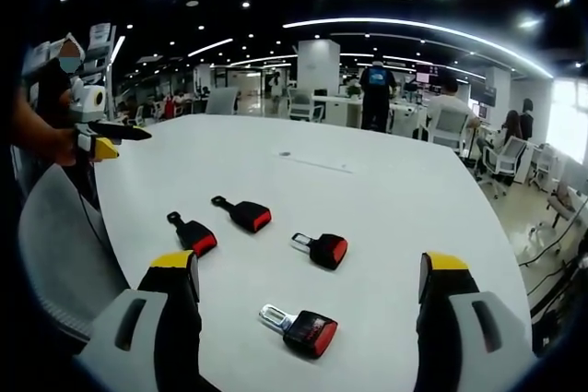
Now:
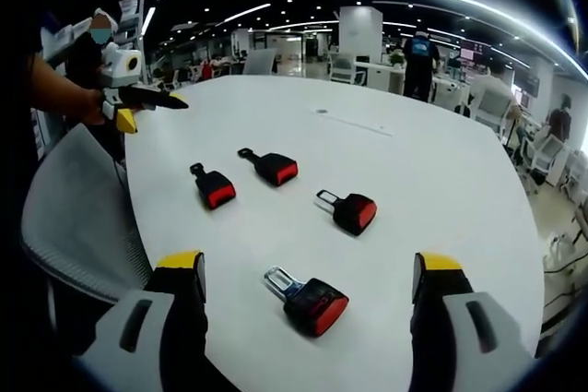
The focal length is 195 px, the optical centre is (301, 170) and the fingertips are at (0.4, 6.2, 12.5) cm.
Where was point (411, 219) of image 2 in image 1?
[381, 249]
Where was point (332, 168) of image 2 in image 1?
[301, 211]
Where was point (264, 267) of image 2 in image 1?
[257, 307]
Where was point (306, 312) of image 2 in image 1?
[303, 339]
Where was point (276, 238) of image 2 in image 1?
[261, 280]
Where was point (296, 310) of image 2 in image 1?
[294, 339]
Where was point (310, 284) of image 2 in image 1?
[301, 316]
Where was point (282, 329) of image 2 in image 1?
[283, 357]
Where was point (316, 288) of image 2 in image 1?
[307, 318]
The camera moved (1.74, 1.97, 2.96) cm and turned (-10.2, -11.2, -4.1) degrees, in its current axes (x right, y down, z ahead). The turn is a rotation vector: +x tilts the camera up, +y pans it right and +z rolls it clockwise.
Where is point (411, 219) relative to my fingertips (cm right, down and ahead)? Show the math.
Same point in image 1: (381, 249)
Lens distortion: too large to triangulate
Depth ≈ 25.7 cm
Right of the camera ≈ 16.8 cm
Down from the camera ≈ 7.6 cm
Offset = (right, down, depth) - fingertips = (16.8, 7.6, 25.7) - (0.4, 6.2, 12.5) = (16.4, 1.4, 13.2) cm
If I closed now, would that point be between the fingertips? no
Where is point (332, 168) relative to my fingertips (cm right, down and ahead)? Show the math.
Same point in image 1: (301, 211)
Lens distortion: small
Without the rotation = (301, 211) rotated by (10.2, 11.2, 4.1) degrees = (338, 177)
Parallax in y = 177 - 168 = 9 px, too small to triangulate
Depth ≈ 37.6 cm
Right of the camera = (x - centre x) · depth / focal length = (332 - 301) · 37.6 / 195 = 6.0 cm
Down from the camera = (y - centre y) · depth / focal length = (168 - 170) · 37.6 / 195 = -0.4 cm
Offset = (right, down, depth) - fingertips = (6.0, -0.4, 37.6) - (0.4, 6.2, 12.5) = (5.6, -6.6, 25.1) cm
If I closed now, would that point be between the fingertips? no
